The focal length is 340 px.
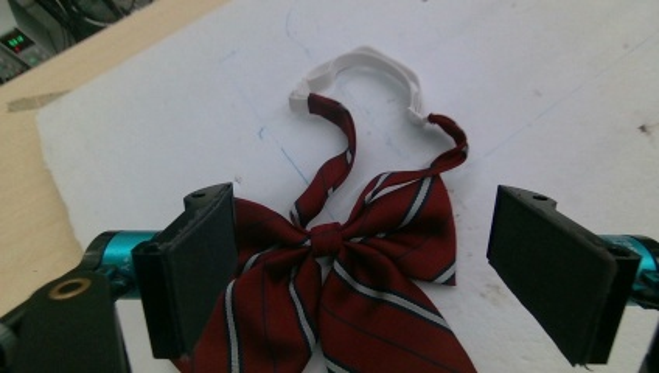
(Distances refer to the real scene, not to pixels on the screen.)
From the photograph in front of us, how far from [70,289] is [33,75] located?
301 millimetres

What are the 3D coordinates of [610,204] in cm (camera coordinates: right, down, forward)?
(14.5, 0.9, 17.3)

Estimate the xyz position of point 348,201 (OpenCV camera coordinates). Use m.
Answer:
(0.011, 0.008, 0.188)

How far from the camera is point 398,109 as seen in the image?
0.674 ft

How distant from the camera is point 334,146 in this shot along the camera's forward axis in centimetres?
20.1

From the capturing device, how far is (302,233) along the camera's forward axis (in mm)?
169

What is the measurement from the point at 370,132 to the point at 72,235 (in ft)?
0.625

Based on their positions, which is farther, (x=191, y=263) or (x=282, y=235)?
(x=282, y=235)

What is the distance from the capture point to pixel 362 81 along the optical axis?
21.5 centimetres

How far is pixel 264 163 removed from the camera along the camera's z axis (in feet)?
0.661

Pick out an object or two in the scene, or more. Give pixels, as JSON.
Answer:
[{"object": "striped bow tie", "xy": [342, 296]}]

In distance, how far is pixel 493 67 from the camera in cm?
20.9

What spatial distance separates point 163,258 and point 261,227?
0.103 metres

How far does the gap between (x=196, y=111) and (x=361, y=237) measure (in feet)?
0.450

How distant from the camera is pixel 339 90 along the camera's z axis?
214mm

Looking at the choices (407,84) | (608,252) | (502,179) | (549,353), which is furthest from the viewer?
(407,84)

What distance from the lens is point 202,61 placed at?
23.4 centimetres
